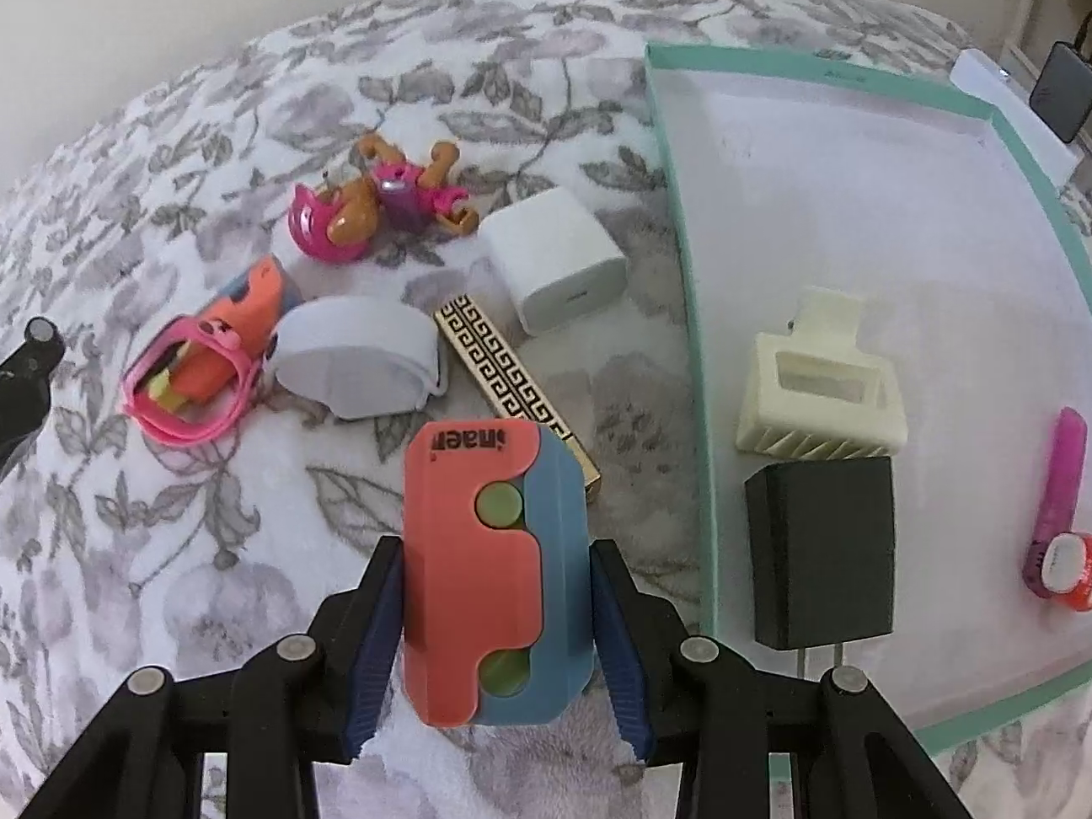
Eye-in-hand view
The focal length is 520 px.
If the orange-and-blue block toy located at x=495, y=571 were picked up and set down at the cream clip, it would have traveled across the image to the right.
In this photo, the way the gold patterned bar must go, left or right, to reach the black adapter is right.
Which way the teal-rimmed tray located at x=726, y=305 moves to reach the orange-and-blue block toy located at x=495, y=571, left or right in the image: left.
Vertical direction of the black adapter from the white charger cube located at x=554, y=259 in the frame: down
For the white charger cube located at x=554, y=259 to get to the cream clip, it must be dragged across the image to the right.
